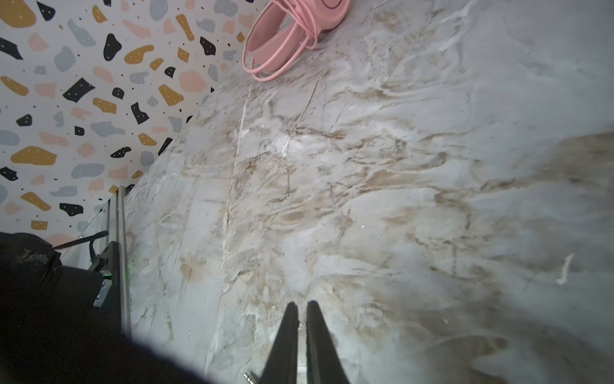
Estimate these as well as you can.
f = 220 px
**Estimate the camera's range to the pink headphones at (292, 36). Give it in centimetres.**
I'd estimate 33.2 centimetres.

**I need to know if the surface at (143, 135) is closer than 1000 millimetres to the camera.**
Yes

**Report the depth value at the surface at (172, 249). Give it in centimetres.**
About 30.7 centimetres.

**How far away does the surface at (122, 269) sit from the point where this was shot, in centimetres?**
The surface at (122, 269) sits about 34.6 centimetres away.

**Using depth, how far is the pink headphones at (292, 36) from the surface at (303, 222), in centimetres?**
About 27.9 centimetres.

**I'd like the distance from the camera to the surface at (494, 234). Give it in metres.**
Somewhere near 0.134 metres.

